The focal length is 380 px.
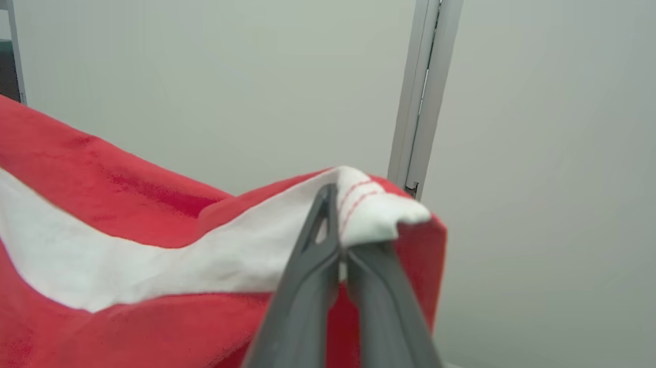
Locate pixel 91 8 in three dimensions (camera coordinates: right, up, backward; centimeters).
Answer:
(-49.9, 37.2, -79.1)

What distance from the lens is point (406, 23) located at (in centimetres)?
57.9

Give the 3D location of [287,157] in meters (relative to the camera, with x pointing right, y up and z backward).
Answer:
(-0.079, 0.053, -0.736)

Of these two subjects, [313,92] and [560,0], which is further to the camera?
[313,92]

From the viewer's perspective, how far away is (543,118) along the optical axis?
0.550 m

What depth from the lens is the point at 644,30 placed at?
466 millimetres

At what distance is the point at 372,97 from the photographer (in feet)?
2.086

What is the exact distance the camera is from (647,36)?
1.532 ft

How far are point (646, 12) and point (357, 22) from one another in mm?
407

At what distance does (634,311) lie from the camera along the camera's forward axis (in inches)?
23.24

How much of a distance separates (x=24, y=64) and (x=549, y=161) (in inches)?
45.93

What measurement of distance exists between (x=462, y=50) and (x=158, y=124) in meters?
0.638

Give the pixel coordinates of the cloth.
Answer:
[53, 330]

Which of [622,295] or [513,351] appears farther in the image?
[513,351]

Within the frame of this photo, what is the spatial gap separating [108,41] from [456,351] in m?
0.969

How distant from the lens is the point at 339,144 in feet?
2.253

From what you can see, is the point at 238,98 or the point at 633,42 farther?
the point at 238,98

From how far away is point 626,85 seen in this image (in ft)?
1.625
